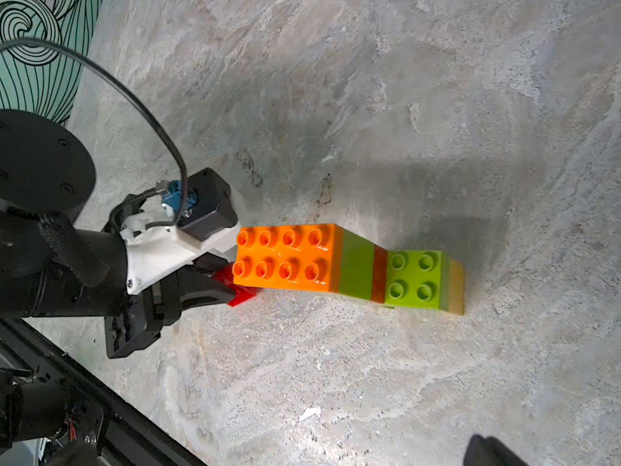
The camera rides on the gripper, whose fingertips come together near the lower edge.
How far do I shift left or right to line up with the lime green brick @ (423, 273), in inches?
right: 3.3 inches
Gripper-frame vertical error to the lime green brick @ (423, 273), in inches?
down: 1.2 inches
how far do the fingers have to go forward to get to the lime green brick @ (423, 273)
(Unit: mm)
around 130 millimeters
